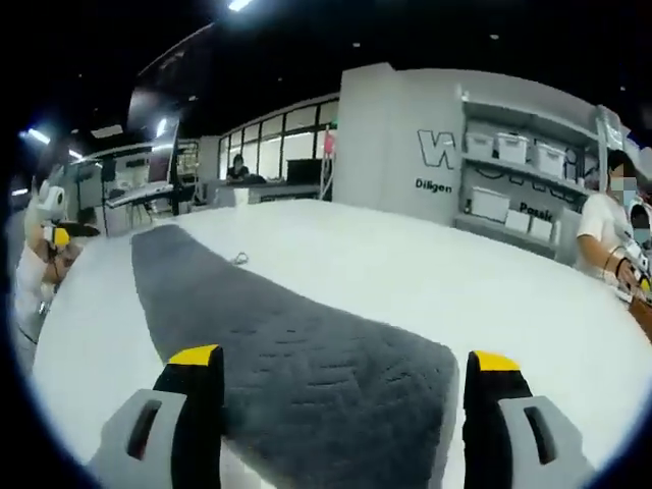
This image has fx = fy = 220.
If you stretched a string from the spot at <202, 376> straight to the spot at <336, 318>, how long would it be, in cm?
approximately 16.2 centimeters
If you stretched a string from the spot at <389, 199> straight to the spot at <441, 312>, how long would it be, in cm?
approximately 257.6 centimeters
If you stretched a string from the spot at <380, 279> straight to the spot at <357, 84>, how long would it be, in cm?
approximately 311.8 centimeters
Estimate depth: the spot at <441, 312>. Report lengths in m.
approximately 0.251 meters
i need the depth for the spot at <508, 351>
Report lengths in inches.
approximately 6.6 inches
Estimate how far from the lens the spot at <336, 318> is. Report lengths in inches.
approximately 8.6 inches
